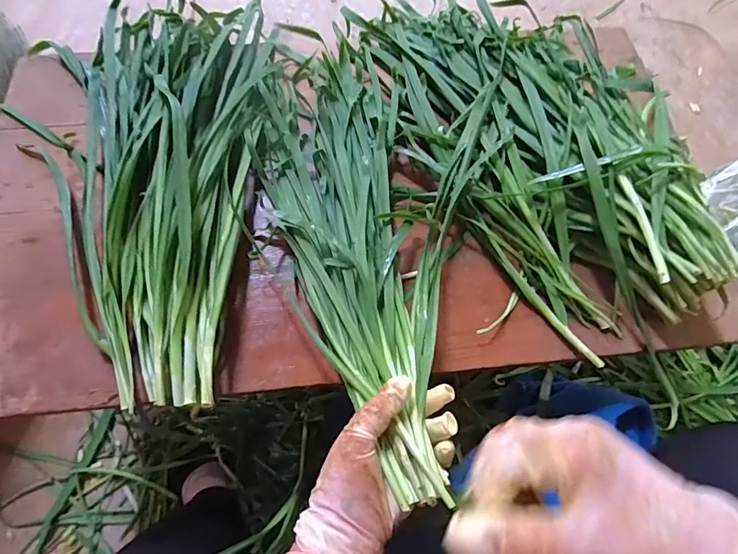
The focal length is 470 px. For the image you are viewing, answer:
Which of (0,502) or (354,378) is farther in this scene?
(0,502)

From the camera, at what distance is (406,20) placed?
0.596m

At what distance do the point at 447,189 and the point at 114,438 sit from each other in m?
0.641

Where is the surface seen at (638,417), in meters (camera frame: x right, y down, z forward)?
(0.303, 0.158, 0.524)

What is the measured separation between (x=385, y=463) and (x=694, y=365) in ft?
1.886

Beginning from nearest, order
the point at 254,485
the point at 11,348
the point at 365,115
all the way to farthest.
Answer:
the point at 11,348, the point at 365,115, the point at 254,485

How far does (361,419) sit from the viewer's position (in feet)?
1.119

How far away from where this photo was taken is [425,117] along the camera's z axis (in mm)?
514

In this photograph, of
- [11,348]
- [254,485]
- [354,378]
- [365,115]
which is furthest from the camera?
[254,485]

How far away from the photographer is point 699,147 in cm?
103.1

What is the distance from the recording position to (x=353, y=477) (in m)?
0.322

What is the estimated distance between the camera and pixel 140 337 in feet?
1.397

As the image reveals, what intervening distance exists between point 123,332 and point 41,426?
471 millimetres

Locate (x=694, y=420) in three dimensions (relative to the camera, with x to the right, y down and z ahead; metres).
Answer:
(0.466, 0.206, 0.669)

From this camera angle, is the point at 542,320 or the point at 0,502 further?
the point at 0,502

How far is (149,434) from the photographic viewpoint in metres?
0.711

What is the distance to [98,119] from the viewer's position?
1.619 feet

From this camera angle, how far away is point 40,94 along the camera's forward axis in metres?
0.536

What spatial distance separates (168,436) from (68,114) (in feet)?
1.527

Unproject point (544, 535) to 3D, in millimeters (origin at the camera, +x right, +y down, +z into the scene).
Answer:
(78, 115, 208)

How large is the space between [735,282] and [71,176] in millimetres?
701

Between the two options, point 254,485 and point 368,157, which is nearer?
point 368,157

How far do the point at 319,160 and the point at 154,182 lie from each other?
165 mm
